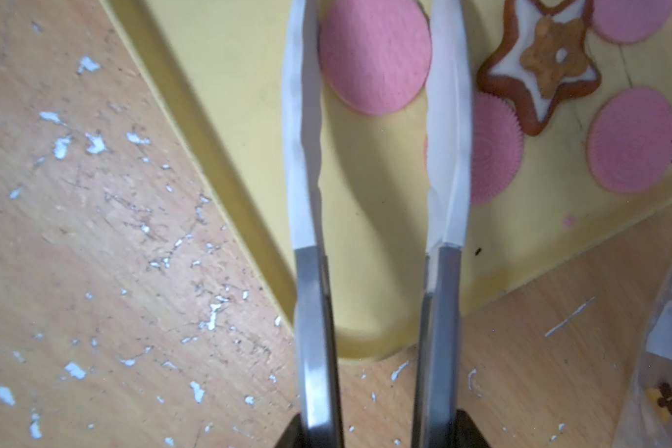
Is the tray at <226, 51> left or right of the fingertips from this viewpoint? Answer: Left.
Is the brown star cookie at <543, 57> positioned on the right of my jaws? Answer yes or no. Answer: Yes.
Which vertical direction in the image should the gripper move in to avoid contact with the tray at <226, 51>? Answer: Down.
